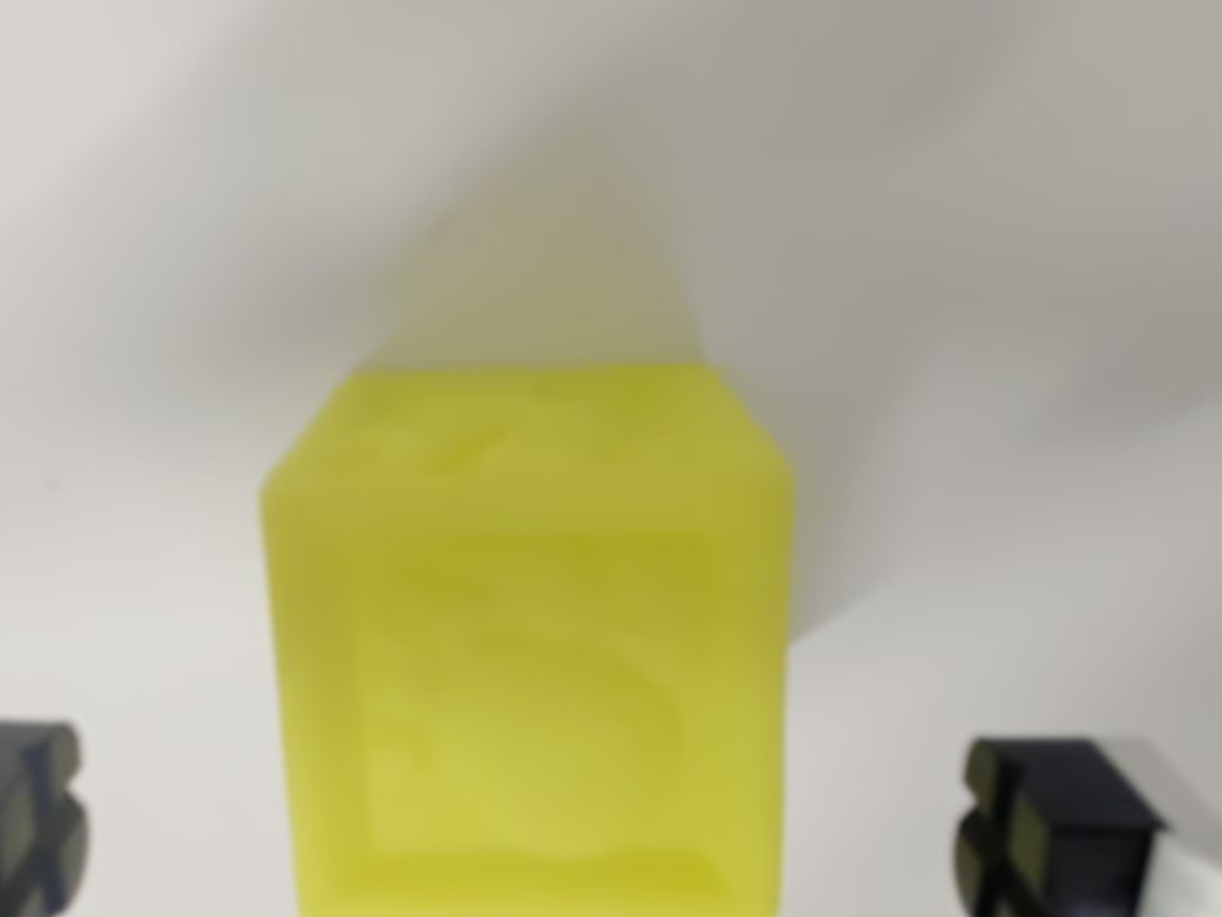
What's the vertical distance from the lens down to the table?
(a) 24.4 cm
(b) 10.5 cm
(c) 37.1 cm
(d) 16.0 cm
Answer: (d) 16.0 cm
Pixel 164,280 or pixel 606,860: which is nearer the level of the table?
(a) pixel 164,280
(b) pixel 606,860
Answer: (a) pixel 164,280
